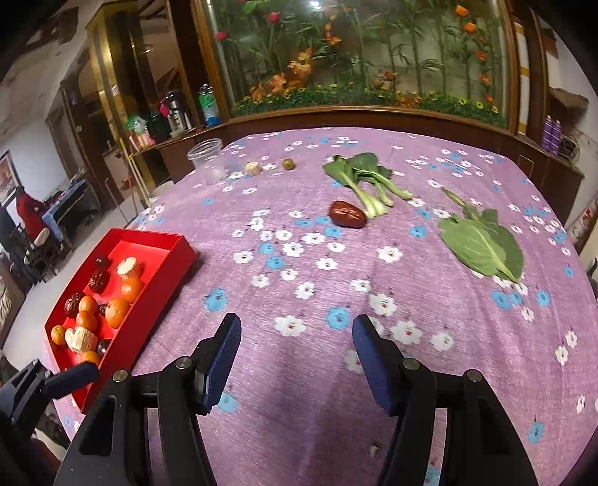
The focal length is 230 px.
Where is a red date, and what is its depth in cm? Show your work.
Location: (348, 213)
Edge pixels: (329, 208), (365, 224)
Span in the image = sqrt((365 - 329)**2 + (224 - 208)**2) = 39 px
Actual span ~ 4.8 cm
Depth = focal length * actual span / span in the image = 230 * 4.8 / 39 = 28.3 cm
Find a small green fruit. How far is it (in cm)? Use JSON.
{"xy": [288, 164], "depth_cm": 42.4}
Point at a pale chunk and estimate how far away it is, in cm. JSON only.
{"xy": [253, 168], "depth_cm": 43.0}
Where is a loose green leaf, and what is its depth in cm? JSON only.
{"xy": [482, 243], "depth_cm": 20.0}
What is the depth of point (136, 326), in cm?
18.3
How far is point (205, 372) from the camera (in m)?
0.069
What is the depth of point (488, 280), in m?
0.182
